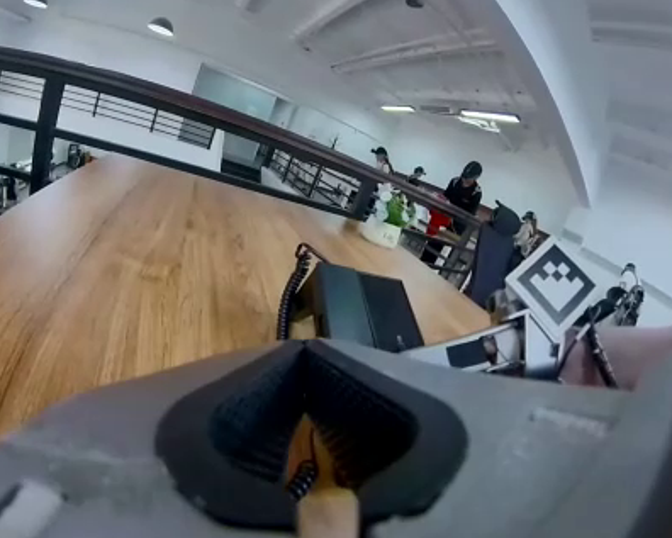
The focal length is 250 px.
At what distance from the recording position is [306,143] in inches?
36.89

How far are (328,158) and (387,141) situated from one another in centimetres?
702.6

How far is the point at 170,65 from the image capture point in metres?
3.963

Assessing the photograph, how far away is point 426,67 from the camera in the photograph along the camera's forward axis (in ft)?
13.422

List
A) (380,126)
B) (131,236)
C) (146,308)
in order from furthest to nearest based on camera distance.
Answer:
1. (380,126)
2. (131,236)
3. (146,308)

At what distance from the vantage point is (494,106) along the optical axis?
14.011ft

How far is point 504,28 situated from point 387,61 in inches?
148.82

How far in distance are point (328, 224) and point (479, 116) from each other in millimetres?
5447

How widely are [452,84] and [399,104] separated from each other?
1.695m

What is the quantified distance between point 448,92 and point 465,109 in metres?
0.577

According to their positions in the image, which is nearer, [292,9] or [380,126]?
[292,9]

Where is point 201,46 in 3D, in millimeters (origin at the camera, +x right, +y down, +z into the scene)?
(-2971, -4989, 3875)

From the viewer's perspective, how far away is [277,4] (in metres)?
3.281

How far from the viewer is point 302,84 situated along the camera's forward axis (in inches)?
208.26

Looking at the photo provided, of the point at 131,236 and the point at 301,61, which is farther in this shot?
the point at 301,61

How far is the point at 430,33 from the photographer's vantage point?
119.95 inches

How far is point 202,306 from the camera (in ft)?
0.993

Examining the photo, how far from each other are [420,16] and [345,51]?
97.00 inches

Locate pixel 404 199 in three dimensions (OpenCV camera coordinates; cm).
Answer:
(26.5, -25.4, 94.6)

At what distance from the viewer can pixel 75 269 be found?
0.220 m

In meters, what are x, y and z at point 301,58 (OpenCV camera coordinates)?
(-0.688, -5.093, 4.866)

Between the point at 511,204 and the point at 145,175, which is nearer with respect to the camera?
the point at 145,175

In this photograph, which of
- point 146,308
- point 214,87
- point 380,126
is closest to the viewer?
point 146,308
